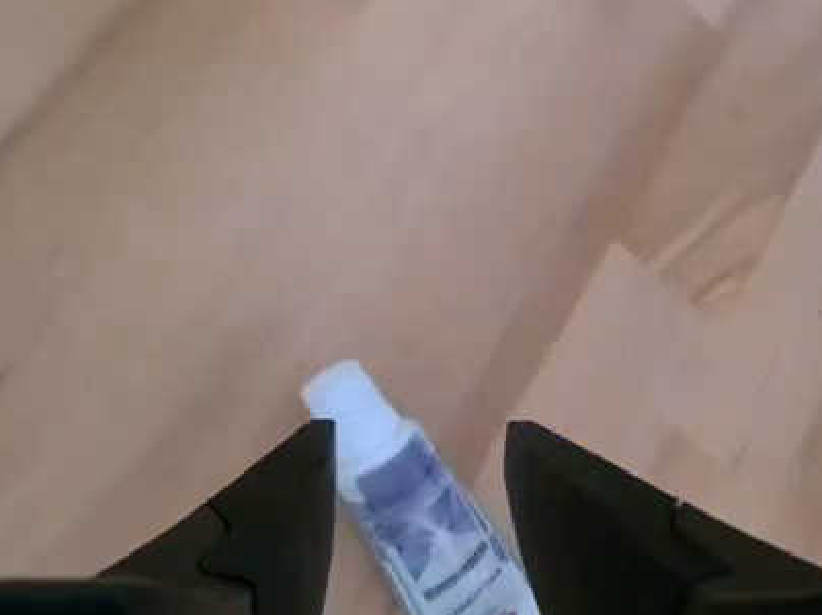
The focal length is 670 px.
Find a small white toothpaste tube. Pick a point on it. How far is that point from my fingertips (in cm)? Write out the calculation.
Where the fingertips would meet: at (426, 456), depth: about 11.0 cm
Small white toothpaste tube: at (451, 568), depth: about 16.3 cm
Forward = object depth - fingertip depth = 16.3 - 11.0 = 5.3 cm
Right of the fingertips: about 1.1 cm
Down from the fingertips: about 3.7 cm
Straight-line distance = sqrt(forward^2 + right^2 + down^2) = sqrt(5.3^2 + 1.1^2 + 3.7^2) = 6.6 cm
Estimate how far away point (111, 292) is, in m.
0.15
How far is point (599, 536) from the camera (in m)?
0.07
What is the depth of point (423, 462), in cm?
15.7
